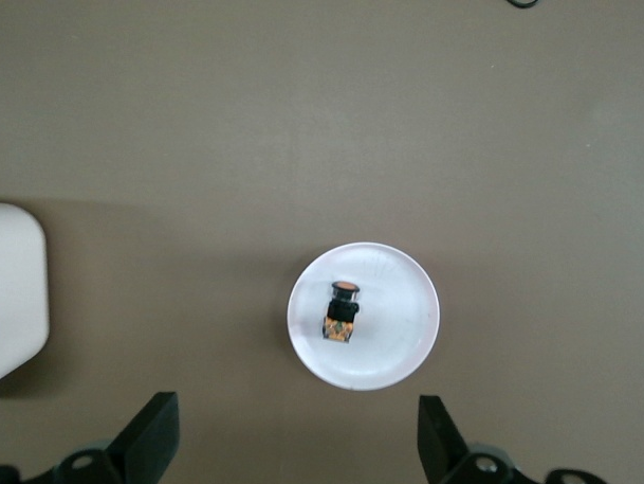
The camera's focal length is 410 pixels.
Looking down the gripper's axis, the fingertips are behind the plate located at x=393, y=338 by 14 in.
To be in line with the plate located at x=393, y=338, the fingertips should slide 4 in right.
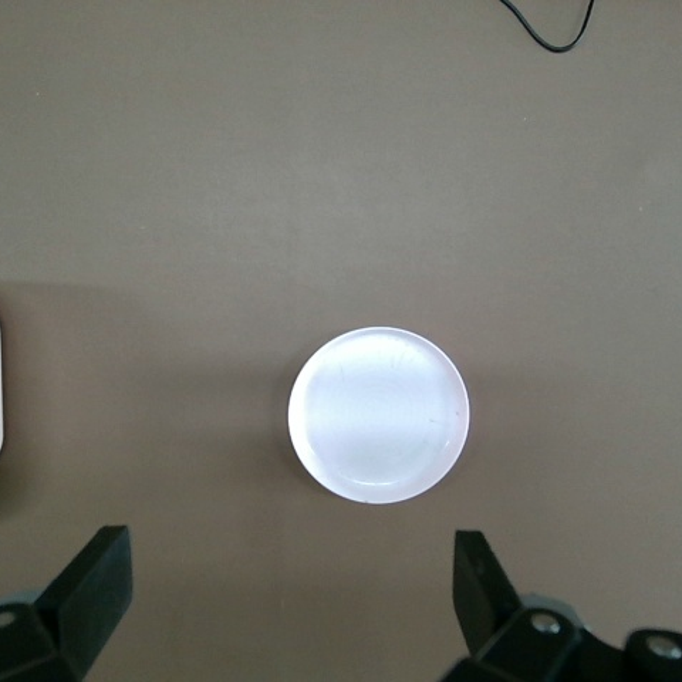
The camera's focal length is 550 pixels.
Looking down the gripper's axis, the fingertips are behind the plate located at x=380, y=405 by 16 in.
